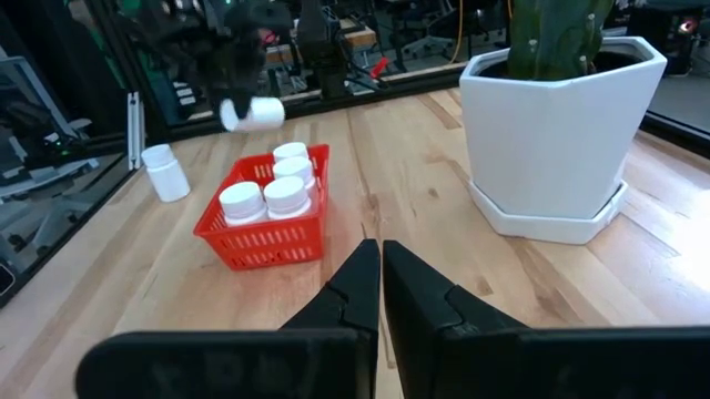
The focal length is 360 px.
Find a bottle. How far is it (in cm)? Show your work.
Location: (169, 178)
Edges: (152, 147), (178, 198)
Size in pixels = √((178 − 152)² + (198 − 147)²) = 57 px
Real size ≈ 7.6 cm
Distance = focal length × real size / size in pixels = 360 × 7.6 / 57 = 48.0 cm
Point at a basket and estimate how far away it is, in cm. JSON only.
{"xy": [272, 243], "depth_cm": 31.5}
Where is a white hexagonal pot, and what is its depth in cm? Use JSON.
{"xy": [550, 129], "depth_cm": 24.5}
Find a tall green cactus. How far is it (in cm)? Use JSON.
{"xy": [556, 26], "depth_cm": 24.4}
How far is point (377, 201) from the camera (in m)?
0.405
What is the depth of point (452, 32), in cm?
437.1
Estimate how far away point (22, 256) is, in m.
0.403
